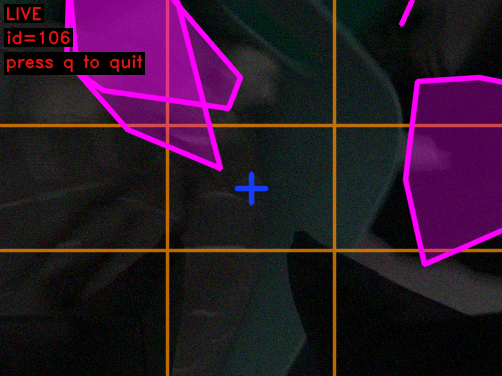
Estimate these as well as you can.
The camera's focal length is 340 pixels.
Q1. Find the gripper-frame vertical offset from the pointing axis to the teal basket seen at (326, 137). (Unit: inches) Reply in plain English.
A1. Just 0.6 inches up.

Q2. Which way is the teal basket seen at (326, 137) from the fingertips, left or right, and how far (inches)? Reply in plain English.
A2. Close to 2.5 inches right.

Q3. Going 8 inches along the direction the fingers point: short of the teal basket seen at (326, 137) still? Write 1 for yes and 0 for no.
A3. 0

